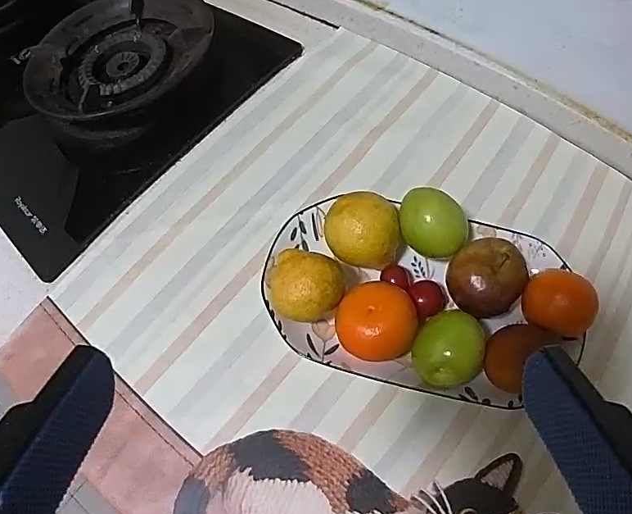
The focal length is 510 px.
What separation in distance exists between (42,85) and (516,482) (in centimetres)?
65.2

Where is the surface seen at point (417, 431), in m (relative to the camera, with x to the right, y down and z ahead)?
(0.081, 0.141, 0.382)

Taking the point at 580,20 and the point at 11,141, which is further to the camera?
the point at 11,141

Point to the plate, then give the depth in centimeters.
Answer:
(292, 228), 44.1 centimeters

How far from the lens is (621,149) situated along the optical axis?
459 mm

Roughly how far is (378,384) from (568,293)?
0.549 ft

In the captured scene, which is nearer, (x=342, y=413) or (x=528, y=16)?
(x=342, y=413)

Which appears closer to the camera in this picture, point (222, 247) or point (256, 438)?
point (256, 438)

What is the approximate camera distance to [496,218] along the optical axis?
0.464 m

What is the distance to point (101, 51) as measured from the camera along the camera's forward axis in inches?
22.28

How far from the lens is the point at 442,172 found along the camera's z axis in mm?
491

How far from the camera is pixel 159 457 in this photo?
0.379 m

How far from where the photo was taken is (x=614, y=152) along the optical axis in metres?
0.467

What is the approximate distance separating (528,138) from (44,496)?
1.777 ft

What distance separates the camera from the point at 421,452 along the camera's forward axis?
1.228 feet

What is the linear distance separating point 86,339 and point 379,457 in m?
0.277

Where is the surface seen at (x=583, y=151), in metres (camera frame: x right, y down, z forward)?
(0.298, -0.111, 0.494)

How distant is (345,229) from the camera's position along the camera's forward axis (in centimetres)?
39.7
